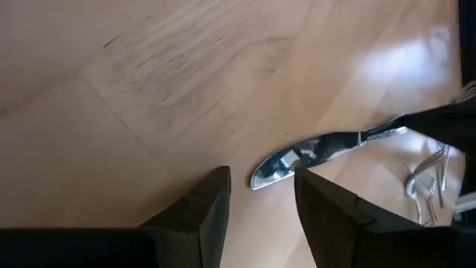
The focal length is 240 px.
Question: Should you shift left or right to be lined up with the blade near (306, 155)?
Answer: My answer: right.

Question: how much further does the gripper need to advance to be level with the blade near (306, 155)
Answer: The blade near (306, 155) is 32 mm ahead.

